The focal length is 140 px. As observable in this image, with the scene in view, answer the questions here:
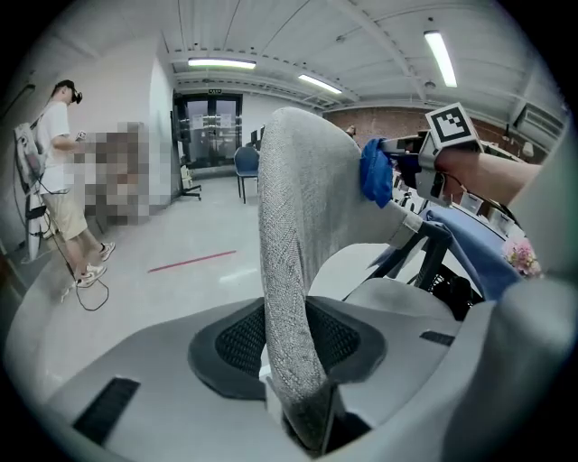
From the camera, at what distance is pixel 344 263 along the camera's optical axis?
3.469 feet

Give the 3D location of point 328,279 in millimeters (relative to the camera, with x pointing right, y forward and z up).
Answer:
(306, 917, -351)

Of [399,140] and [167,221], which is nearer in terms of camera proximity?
[399,140]

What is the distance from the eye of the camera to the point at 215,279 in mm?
828

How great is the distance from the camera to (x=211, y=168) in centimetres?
395.4

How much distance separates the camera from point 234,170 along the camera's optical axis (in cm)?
432.2

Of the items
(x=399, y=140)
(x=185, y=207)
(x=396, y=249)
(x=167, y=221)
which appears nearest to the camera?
(x=399, y=140)

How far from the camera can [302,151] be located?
5.83 inches

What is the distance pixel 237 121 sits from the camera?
11.639 ft

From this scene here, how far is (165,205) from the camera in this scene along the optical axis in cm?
179.7

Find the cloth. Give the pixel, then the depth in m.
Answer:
[375, 171], 0.242 m

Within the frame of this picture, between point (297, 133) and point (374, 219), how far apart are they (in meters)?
0.281

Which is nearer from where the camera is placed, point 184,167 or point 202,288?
point 202,288

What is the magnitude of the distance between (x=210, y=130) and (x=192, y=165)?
1259 millimetres

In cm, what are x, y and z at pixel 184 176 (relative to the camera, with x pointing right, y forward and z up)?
(-222.0, 247.5, 119.3)

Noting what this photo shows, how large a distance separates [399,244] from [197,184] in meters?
4.094

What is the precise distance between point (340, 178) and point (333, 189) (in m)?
0.031

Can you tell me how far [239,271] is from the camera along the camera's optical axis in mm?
915
